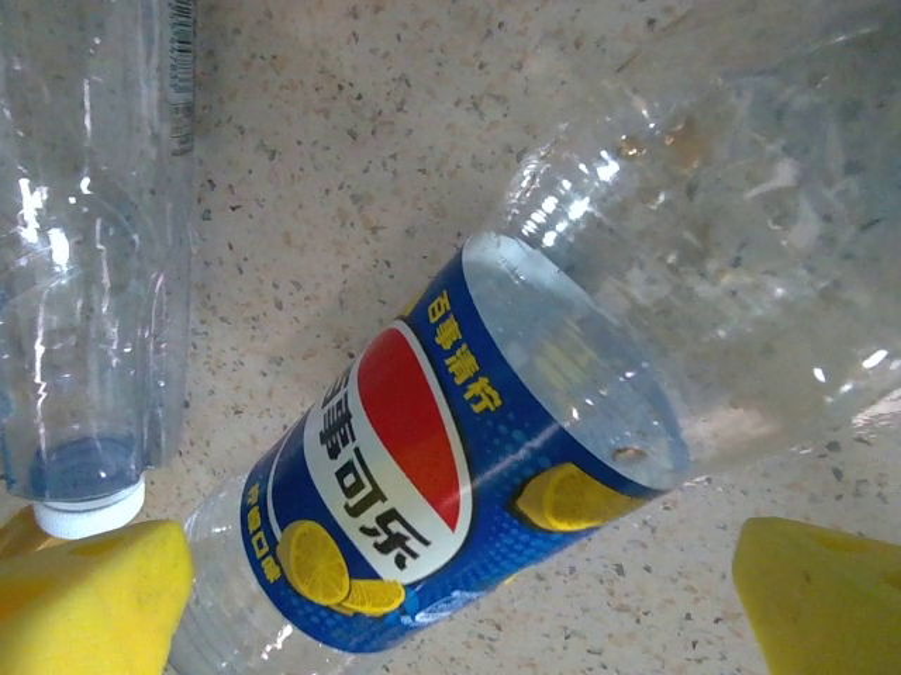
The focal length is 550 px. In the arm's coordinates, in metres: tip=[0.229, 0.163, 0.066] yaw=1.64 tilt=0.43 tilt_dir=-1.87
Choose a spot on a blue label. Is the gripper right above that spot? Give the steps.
Blue label: pixel (465, 450)
Spot straight below the gripper: (460, 547)
Gap right in the picture ≈ 0.002 m
Gap up in the picture ≈ 0.020 m
Picture right, in the arm's axes = (cos(yaw), sin(yaw)) = (cos(1.64), sin(1.64)) = (-0.069, 0.998)
Picture up, in the arm's axes = (-sin(yaw), cos(yaw)) = (-0.998, -0.069)
Move = gap right × picture right + gap up × picture up = 0.002 × (-0.069, 0.998) + 0.020 × (-0.998, -0.069) = (-0.020, 0.001) m
Goal = tip + move = (0.229, 0.163) + (-0.020, 0.001) = (0.209, 0.164) m
Length of the move = √((-0.020)² + 0.001²) = 0.02002 m
Lined up (within 0.02 m)? 0.02002 ≥ 0.02, so no
